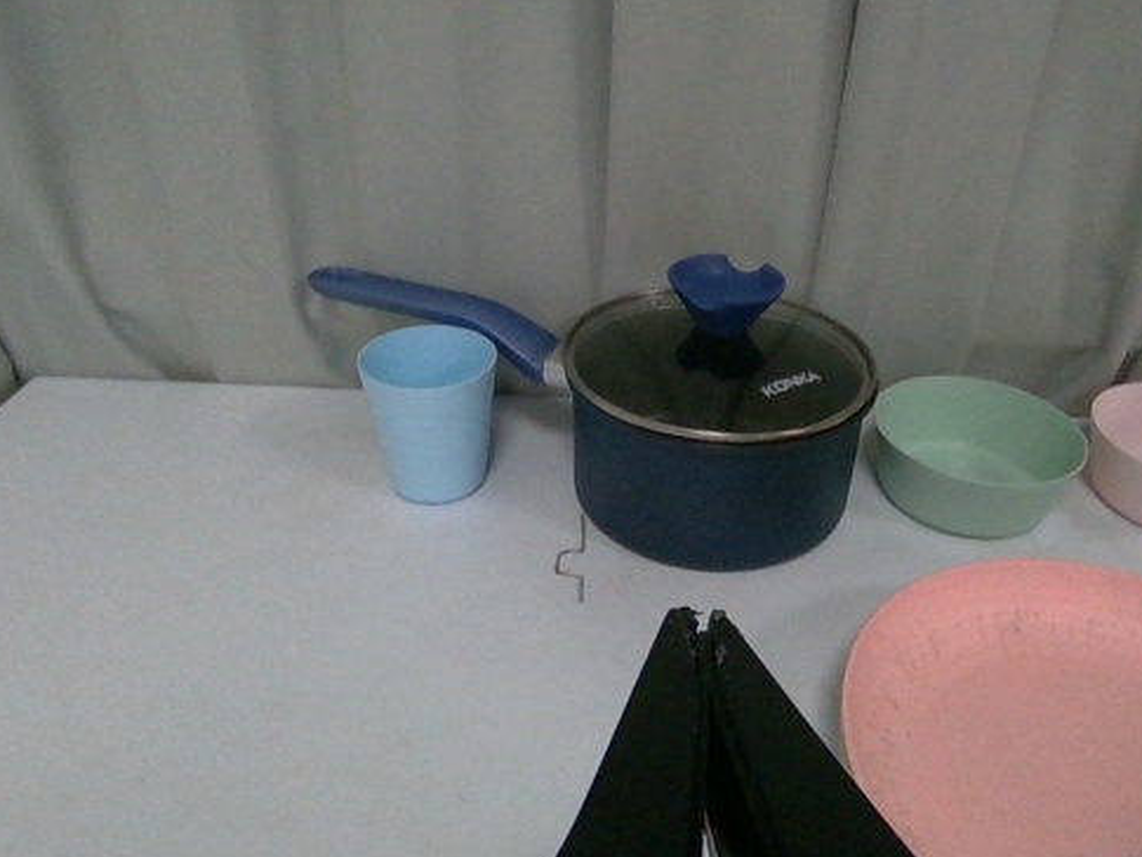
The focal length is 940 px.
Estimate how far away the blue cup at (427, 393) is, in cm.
55.0
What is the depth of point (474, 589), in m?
0.489
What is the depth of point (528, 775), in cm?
38.8
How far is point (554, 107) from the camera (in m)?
0.521
